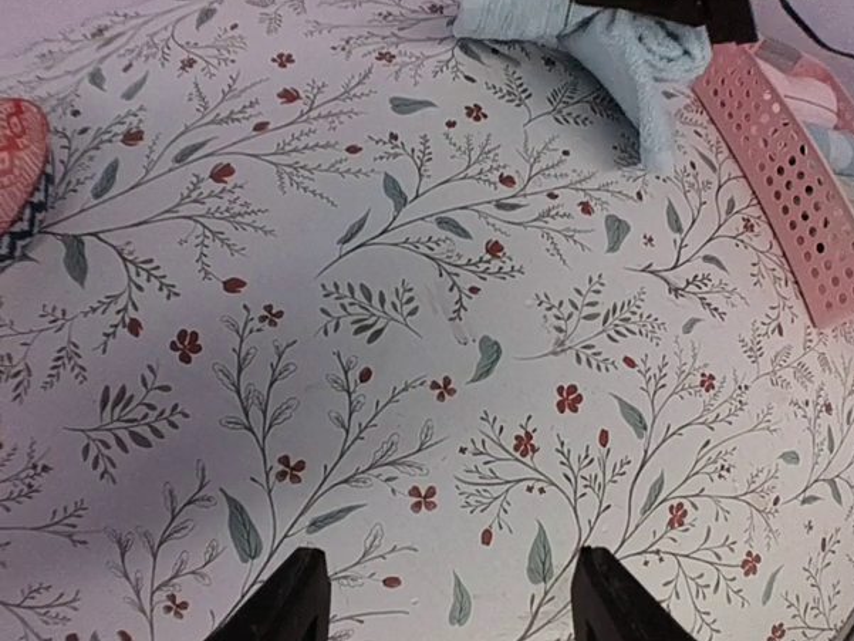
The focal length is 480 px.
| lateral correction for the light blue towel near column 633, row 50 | 11 cm to the right |
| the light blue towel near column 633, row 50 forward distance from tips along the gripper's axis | 23 cm |
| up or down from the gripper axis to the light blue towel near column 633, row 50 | up |
